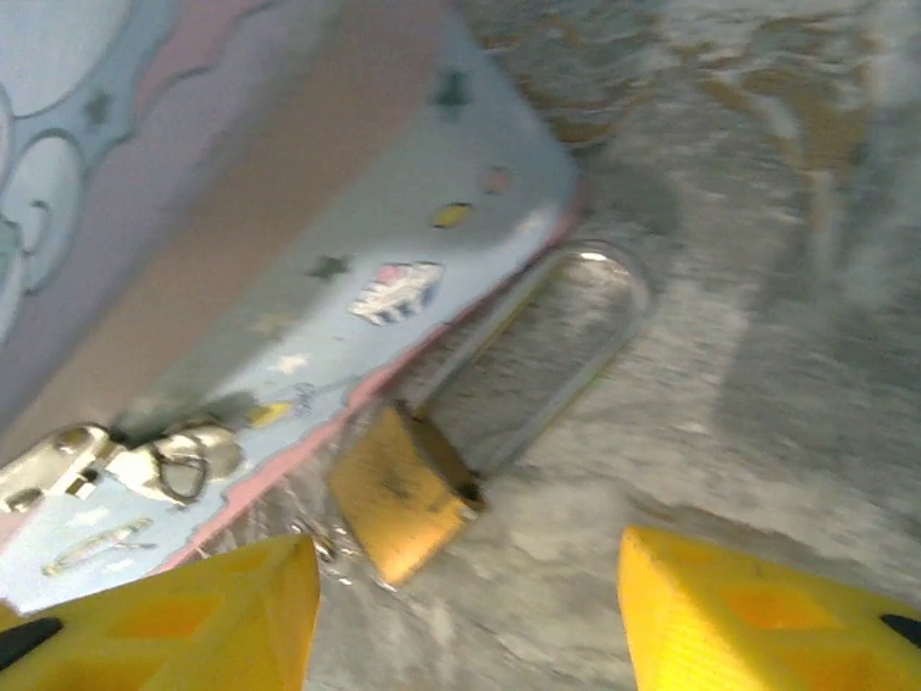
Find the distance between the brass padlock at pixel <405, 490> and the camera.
Around 0.113 m
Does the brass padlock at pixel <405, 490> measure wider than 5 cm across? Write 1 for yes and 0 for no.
0
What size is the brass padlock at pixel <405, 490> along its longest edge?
Around 0.080 m
